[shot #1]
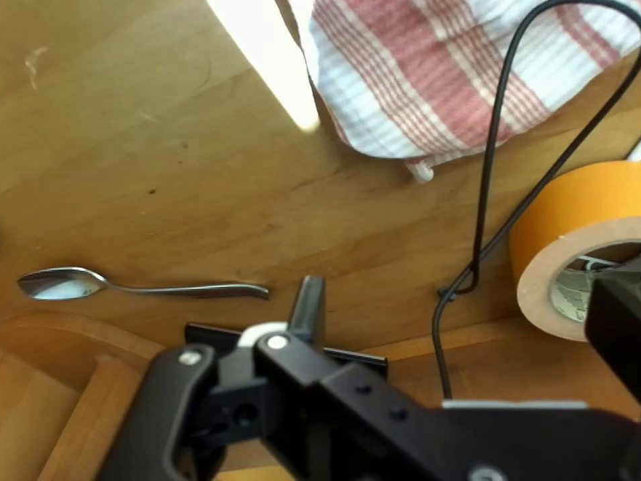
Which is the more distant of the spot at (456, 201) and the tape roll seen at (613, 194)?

spot at (456, 201)

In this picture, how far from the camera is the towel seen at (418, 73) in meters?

0.231

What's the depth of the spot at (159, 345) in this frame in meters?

0.513

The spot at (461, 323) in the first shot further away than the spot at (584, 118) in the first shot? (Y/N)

Y

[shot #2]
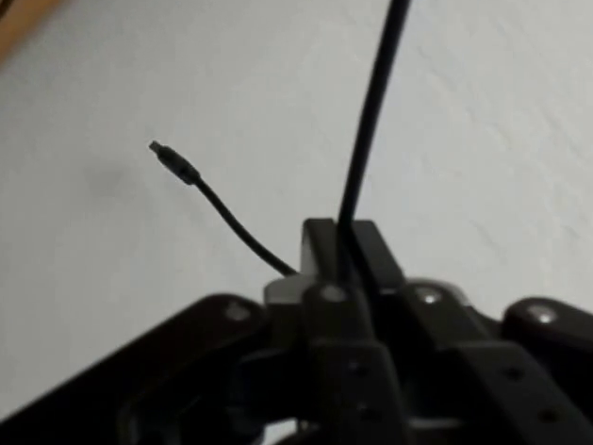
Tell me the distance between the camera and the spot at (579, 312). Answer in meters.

0.130

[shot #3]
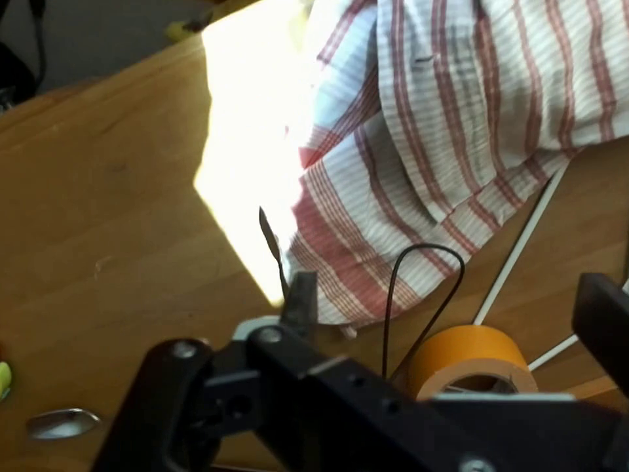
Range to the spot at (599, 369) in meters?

0.484

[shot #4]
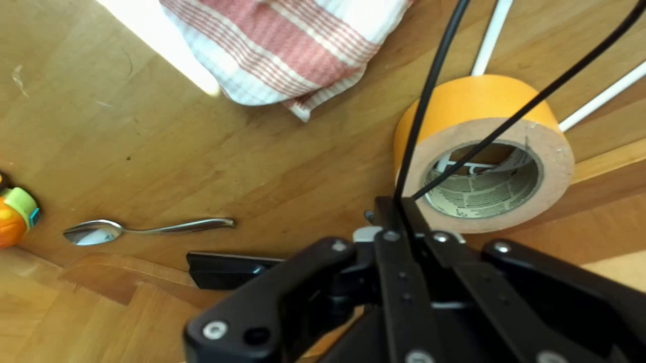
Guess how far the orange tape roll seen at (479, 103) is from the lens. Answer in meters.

0.233

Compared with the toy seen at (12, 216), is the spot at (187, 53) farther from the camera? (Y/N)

N

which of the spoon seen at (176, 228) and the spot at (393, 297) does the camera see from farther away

spoon seen at (176, 228)

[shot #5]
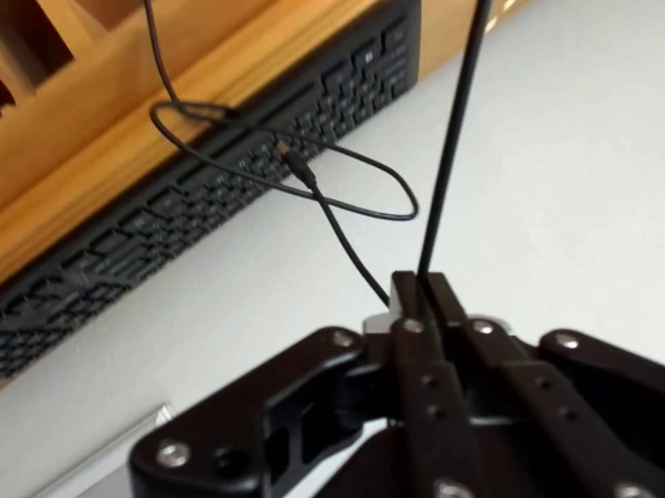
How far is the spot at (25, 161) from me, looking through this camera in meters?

0.304

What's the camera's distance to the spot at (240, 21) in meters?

0.306

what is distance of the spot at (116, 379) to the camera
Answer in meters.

0.569

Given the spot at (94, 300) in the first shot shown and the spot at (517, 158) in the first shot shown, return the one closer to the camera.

spot at (517, 158) in the first shot shown

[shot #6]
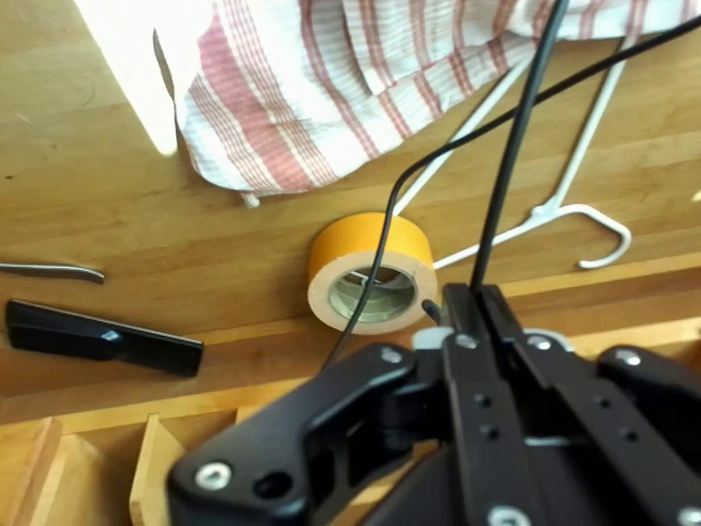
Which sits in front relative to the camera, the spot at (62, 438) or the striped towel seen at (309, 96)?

striped towel seen at (309, 96)

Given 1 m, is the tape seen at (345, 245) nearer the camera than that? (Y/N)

Y

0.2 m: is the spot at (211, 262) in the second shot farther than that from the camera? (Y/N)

Y

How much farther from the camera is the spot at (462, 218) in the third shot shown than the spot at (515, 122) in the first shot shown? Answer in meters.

0.153

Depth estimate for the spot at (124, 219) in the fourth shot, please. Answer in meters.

0.436

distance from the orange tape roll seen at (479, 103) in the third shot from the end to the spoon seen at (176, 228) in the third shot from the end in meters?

0.346

